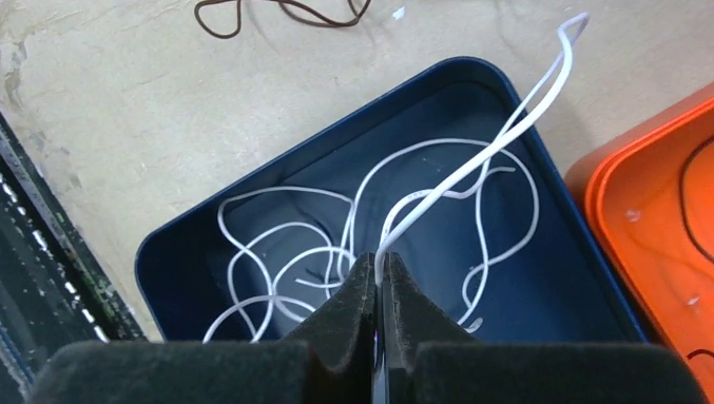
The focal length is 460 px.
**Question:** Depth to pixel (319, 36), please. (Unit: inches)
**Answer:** 9.7

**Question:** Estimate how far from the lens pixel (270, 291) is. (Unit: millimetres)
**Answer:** 256

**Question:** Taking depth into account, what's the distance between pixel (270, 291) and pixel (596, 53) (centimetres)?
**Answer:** 20.7

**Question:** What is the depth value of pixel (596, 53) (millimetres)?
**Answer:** 213

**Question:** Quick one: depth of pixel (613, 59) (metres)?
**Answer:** 0.211

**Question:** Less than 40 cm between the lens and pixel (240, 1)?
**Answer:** yes

